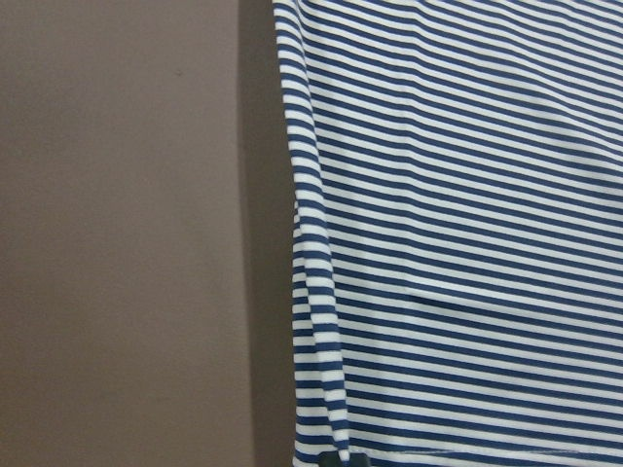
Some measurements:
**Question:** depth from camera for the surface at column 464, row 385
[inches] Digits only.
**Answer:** 8.9

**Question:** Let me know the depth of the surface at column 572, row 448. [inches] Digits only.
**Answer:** 9.2

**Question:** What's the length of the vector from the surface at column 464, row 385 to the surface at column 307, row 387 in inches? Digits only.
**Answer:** 3.4

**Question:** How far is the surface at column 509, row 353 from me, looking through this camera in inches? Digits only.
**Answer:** 9.4

